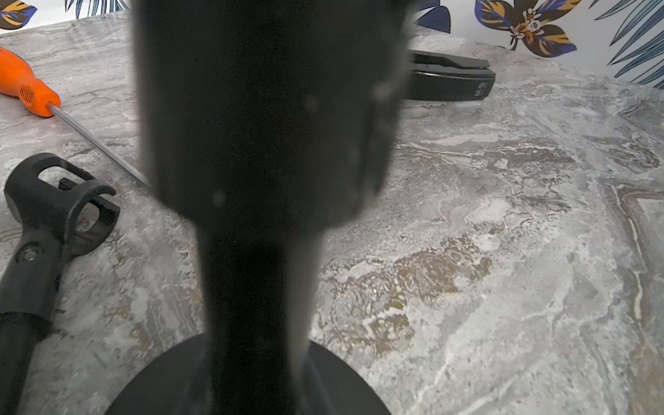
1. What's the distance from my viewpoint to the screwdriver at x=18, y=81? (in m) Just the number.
0.237
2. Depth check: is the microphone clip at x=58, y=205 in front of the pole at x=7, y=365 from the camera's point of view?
No.
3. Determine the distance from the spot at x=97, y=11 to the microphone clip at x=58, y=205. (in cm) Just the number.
43.6
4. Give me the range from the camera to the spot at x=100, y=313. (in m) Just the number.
0.154
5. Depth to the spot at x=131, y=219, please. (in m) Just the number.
0.194
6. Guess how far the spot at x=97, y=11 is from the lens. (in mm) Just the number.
438
